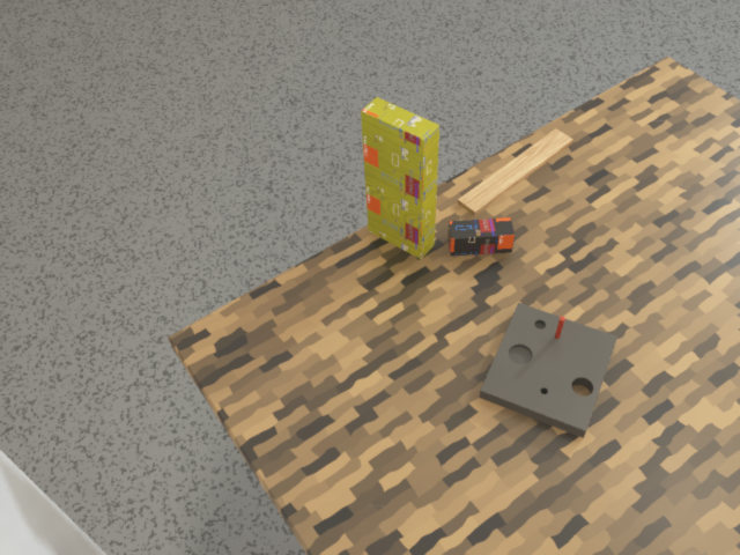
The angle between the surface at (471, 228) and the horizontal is 0 degrees.
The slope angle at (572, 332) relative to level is 0 degrees.
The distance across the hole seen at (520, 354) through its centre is 2.5 centimeters.
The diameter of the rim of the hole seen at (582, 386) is 2.2 centimeters.
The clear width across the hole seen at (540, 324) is 1.2 centimeters.
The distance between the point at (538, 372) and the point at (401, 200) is 23.5 centimeters.
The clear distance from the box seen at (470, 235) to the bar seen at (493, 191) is 3.4 centimeters.
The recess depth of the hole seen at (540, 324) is 0.6 centimeters.
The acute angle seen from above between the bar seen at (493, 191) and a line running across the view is 42 degrees.
